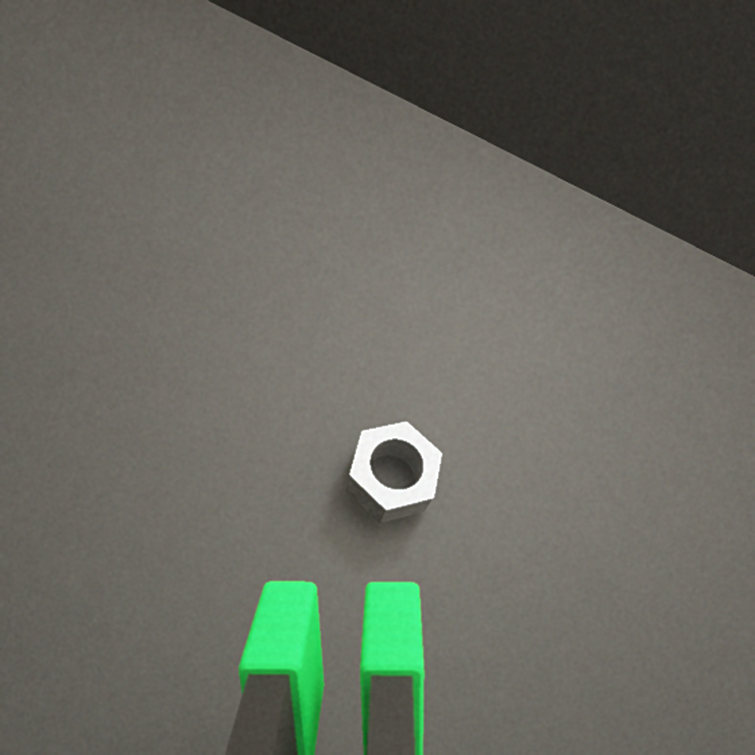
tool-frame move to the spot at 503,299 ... right: 5.4 cm, up: 2.8 cm, forward: 14.9 cm
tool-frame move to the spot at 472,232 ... right: 4.3 cm, up: 5.1 cm, forward: 17.7 cm
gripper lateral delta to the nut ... right: 1.3 cm
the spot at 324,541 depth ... 16.4 cm
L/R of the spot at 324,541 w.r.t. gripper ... left
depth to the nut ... 17.6 cm
